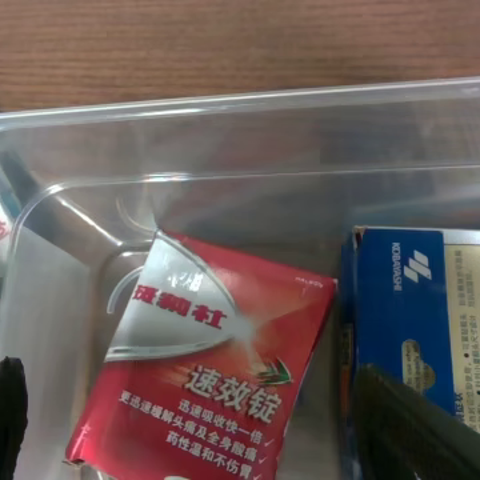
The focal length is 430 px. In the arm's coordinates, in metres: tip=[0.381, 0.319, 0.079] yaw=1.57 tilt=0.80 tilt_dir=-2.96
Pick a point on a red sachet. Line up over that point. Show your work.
Red sachet: at (204, 360)
Going straight down, the gripper lands at: (214, 398)
Offset right in the picture ~ -0.003 m
Offset up in the picture ~ 0.011 m
Picture right, in the arm's axes = (cos(yaw), sin(yaw)) = (cos(1.57), sin(1.57)) = (0.001, 1.000)
Picture up, in the arm's axes = (-sin(yaw), cos(yaw)) = (-1.000, 0.001)
Move = offset right * picture right + offset up * picture up = -0.003 * (0.001, 1.000) + 0.011 * (-1.000, 0.001) = (-0.011, -0.003) m
New position = tip + move = (0.381, 0.319) + (-0.011, -0.003) = (0.370, 0.316) m
Distance to move = sqrt((-0.011)**2 + (-0.003)**2) = 0.011 m
Already lined up (within 0.02 m)? 0.011 < 0.02, so yes
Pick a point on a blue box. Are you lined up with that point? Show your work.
Blue box: at (474, 334)
Going straight down, the gripper lands at: (214, 398)
Offset right in the picture ~ 0.084 m
Offset up in the picture ~ 0.019 m
Picture right, in the arm's axes = (cos(yaw), sin(yaw)) = (cos(1.57), sin(1.57)) = (0.001, 1.000)
Picture up, in the arm's axes = (-sin(yaw), cos(yaw)) = (-1.000, 0.001)
Move = offset right * picture right + offset up * picture up = 0.084 * (0.001, 1.000) + 0.019 * (-1.000, 0.001) = (-0.019, 0.084) m
New position = tip + move = (0.381, 0.319) + (-0.019, 0.084) = (0.362, 0.403) m
Distance to move = sqrt((-0.019)**2 + 0.084**2) = 0.086 m
Lined up (within 0.02 m)? 0.086 >= 0.02, so no
